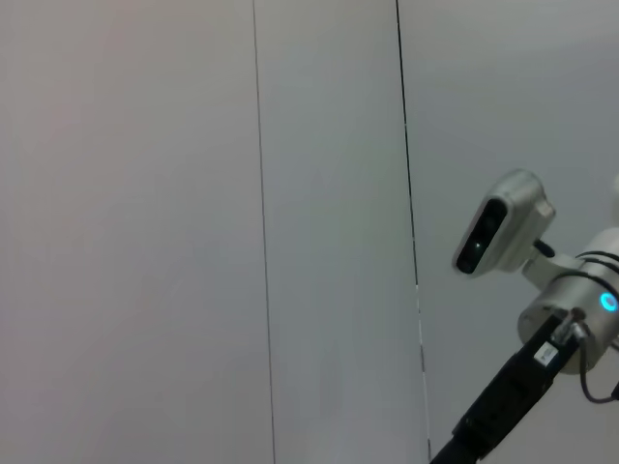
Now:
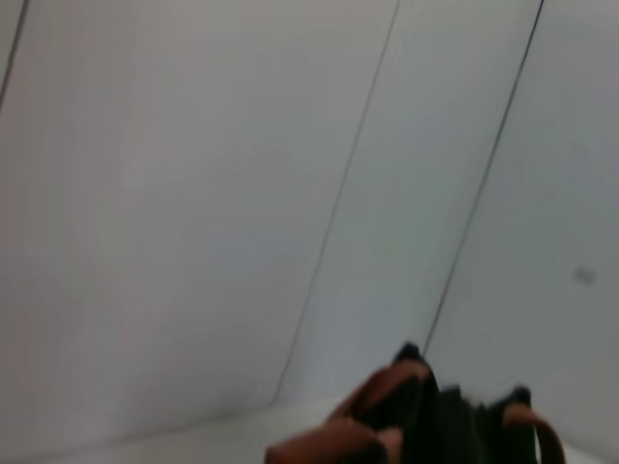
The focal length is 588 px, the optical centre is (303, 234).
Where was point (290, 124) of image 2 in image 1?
[188, 269]
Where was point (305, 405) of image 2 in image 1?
out of view
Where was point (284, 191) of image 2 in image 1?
[206, 339]
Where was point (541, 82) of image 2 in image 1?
[432, 152]
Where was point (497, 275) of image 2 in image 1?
[468, 344]
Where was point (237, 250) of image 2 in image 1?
[171, 421]
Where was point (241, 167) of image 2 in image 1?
[146, 331]
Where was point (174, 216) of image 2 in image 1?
[81, 410]
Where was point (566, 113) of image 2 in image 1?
[465, 171]
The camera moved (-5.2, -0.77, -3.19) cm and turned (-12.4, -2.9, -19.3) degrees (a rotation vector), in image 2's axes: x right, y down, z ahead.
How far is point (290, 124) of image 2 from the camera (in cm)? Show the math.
In image 1: (188, 269)
Lens distortion: small
Corrected for the turn = (188, 269) rotated by (12.4, 2.9, 19.3) degrees = (233, 108)
Parallax in x = 233 - 290 = -57 px
Pixels from centre = 233 - 303 = -70 px
Depth = (focal length * move right - pixels from centre * move ahead) / parallax = (588 * (-5.2) - (-70) * (-3.19)) / (-57) = (-3057.6 - 223.3) / (-57) = -3280.9 / (-57) = 57.6 cm
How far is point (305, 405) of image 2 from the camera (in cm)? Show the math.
In image 1: out of view, so can't triangulate
Estimated depth ≈ 75.2 cm
